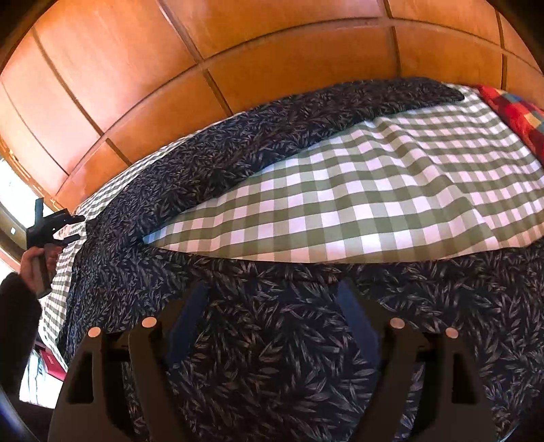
Q: Estimate the camera's range to the pants at pixel (272,357). Report lengths in inches. Reply in plain English.
A: The camera is 4.8 inches from the pants at pixel (272,357).
Q: Which one is closer to the lens, pixel (327,245) or pixel (127,102), in this image? Reply in plain English.
A: Pretty sure it's pixel (327,245).
Q: Which is nearer in depth, pixel (395,193) or pixel (334,185)? Reply in plain English.
A: Pixel (395,193), I think.
Q: I'm trying to figure out if pixel (134,250) or pixel (381,268) is closer to the camera. Which? Reply in plain English.
A: Pixel (381,268), I think.
